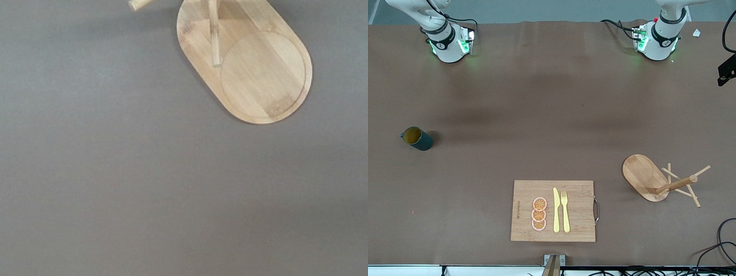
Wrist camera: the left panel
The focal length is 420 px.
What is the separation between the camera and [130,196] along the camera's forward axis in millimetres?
636

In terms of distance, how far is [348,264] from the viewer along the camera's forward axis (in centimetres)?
63.8

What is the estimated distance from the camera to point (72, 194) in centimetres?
63.7

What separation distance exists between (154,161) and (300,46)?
0.264 m

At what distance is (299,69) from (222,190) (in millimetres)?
205

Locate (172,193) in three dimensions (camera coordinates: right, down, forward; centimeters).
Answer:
(-1.8, 8.5, 63.4)

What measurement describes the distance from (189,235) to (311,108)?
26.0 centimetres

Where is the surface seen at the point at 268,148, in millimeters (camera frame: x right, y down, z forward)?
(125, 15, 626)

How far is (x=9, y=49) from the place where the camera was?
0.622m

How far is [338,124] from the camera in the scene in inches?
24.46

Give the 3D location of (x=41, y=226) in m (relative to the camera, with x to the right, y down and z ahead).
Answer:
(-0.220, 0.137, 0.642)

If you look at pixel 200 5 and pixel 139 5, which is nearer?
pixel 139 5

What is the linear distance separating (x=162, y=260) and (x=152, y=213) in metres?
0.077

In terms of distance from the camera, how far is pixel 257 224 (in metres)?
0.635

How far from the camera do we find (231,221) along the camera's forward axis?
63.6 centimetres

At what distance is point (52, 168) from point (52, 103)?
0.097m

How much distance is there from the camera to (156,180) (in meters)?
0.633

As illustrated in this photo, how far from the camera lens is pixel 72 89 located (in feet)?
2.049

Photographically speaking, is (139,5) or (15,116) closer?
(139,5)

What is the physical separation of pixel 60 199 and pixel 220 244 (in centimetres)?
25.4
